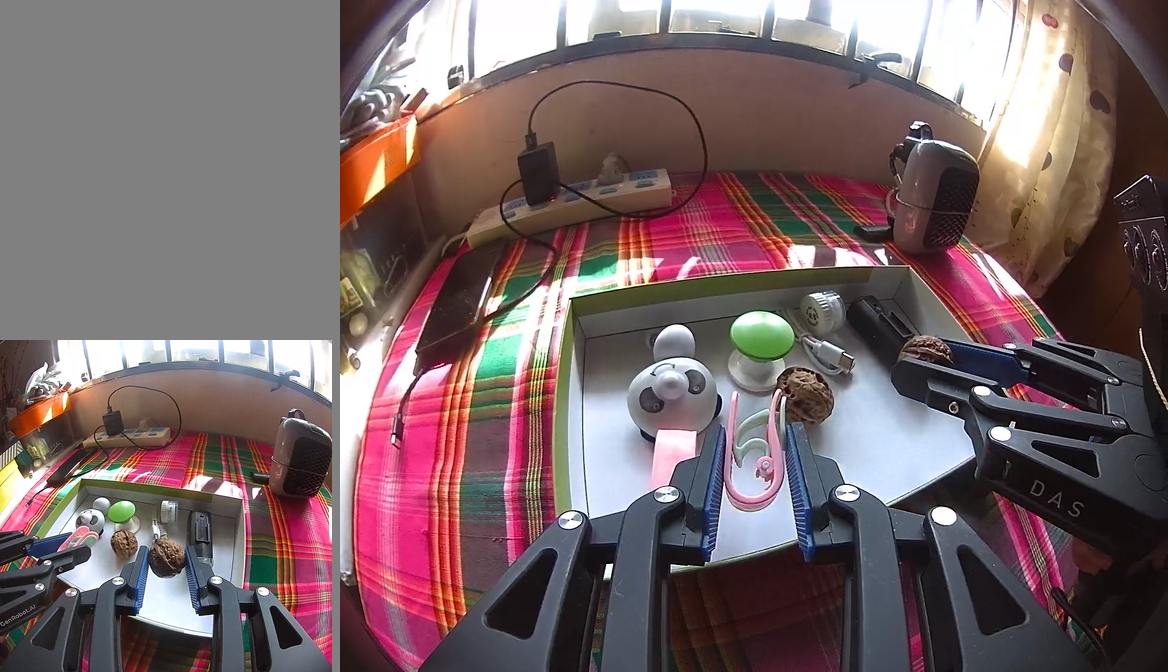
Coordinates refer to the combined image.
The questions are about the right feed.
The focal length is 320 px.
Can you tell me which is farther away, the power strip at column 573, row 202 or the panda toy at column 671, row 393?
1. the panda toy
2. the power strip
2.
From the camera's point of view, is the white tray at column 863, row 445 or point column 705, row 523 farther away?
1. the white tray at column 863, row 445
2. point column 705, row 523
1.
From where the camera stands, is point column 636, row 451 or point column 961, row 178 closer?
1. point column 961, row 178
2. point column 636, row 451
2.
